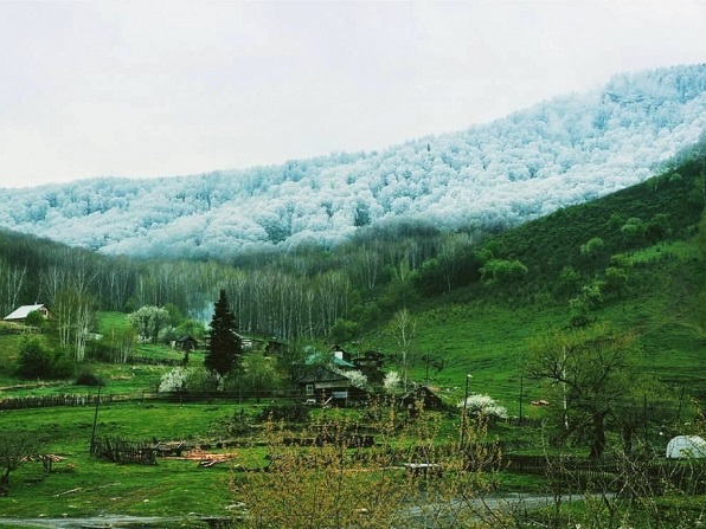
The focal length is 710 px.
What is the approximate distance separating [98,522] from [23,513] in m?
4.42

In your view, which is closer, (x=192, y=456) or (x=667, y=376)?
(x=192, y=456)

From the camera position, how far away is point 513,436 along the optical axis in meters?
55.3

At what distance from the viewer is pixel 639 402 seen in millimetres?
47006

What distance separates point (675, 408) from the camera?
55.6 metres

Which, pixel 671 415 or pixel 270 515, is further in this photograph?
pixel 671 415

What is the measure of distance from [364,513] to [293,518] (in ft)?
10.9

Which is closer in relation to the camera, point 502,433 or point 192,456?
point 192,456

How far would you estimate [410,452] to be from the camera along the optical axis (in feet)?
50.6

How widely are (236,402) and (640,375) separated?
38.1 metres

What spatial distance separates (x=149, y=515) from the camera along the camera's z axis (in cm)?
2797

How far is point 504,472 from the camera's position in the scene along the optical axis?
40.7 m

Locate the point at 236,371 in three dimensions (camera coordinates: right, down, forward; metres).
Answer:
(-13.07, 11.94, 79.10)

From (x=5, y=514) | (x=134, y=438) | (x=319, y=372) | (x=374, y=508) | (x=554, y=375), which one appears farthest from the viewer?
(x=319, y=372)

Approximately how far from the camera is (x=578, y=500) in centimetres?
3275

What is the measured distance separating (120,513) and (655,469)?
27786 millimetres

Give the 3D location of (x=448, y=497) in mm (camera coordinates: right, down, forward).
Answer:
(1666, 4080, 12395)

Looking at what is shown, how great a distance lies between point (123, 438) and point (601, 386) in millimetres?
33860

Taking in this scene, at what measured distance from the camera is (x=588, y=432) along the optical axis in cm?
4568

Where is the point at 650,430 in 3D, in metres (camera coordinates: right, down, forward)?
(22.34, 12.44, 53.36)

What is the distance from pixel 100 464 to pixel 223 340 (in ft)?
119

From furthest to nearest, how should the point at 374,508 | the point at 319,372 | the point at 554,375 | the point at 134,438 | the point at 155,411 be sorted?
1. the point at 319,372
2. the point at 155,411
3. the point at 134,438
4. the point at 554,375
5. the point at 374,508

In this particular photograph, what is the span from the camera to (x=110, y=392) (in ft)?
251
